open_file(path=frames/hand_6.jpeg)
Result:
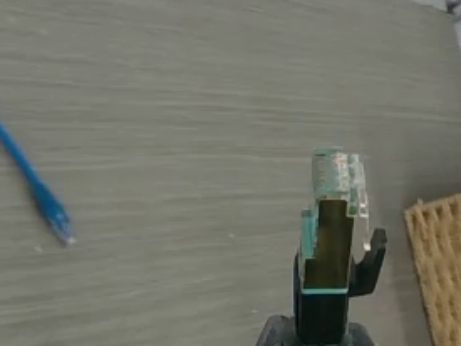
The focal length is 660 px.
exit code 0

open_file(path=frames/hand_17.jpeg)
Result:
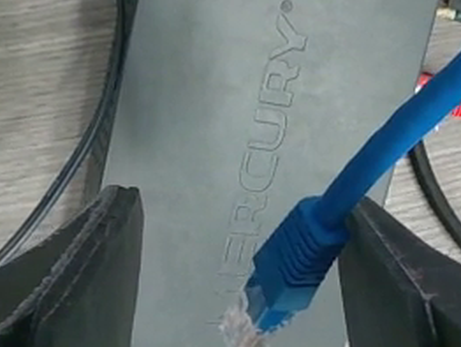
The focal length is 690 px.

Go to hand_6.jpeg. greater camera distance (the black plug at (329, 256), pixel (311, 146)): pixel (311, 146)
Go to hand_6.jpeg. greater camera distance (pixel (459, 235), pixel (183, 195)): pixel (459, 235)
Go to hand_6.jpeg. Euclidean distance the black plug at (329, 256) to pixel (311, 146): 515 mm
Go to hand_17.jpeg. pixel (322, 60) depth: 216 mm
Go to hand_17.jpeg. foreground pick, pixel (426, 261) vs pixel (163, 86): pixel (426, 261)
